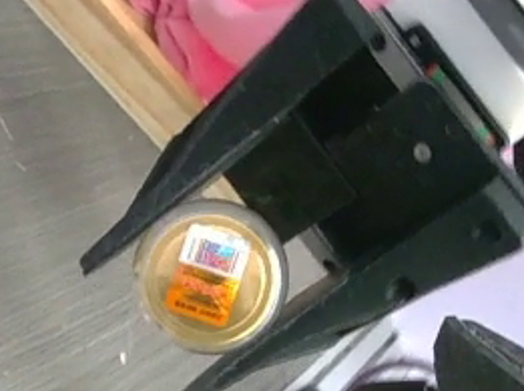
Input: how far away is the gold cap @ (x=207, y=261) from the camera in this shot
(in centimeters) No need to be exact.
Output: The camera is 22 centimeters from the gold cap @ (x=207, y=261).
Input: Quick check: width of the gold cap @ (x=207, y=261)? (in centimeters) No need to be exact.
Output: Somewhere near 4 centimeters.
